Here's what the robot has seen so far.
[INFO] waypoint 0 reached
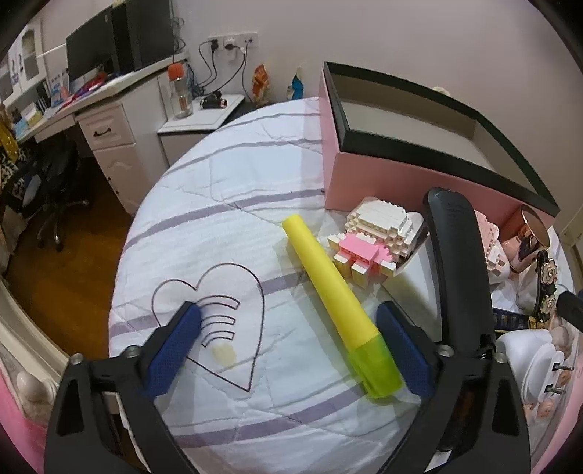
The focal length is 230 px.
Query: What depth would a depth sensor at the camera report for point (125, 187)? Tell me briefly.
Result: Roughly 84.8 centimeters.
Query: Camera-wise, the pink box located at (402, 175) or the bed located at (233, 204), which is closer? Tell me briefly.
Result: The pink box, by the look of it.
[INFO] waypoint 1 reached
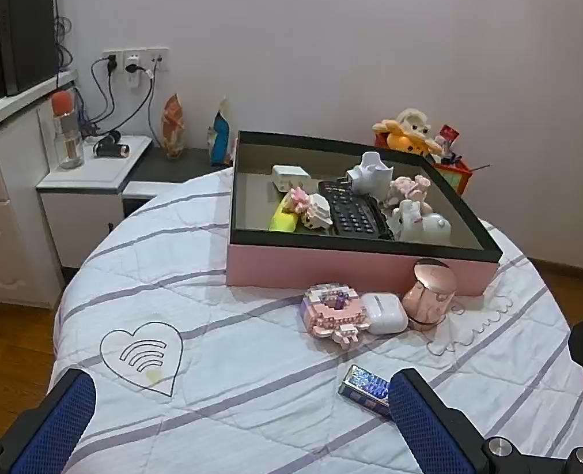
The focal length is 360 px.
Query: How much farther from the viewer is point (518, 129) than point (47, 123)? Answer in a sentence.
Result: Depth difference is 39.7 centimeters.
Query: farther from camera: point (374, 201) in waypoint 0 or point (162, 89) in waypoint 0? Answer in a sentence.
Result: I think point (162, 89) in waypoint 0.
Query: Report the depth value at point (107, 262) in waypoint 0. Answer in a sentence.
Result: It's about 88.1 centimeters away.
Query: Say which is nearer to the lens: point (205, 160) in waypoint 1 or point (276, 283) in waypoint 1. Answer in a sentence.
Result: Point (276, 283) in waypoint 1 is closest.
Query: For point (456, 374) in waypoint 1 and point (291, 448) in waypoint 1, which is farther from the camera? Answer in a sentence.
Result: Point (456, 374) in waypoint 1 is further.
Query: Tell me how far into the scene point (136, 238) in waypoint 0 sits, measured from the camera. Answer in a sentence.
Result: Its depth is about 12.9 centimeters.
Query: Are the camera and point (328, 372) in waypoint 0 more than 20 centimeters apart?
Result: No.
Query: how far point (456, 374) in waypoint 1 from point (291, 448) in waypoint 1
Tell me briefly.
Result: Roughly 16.1 centimeters.
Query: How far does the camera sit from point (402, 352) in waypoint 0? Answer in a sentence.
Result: I'd say 7.5 centimeters.
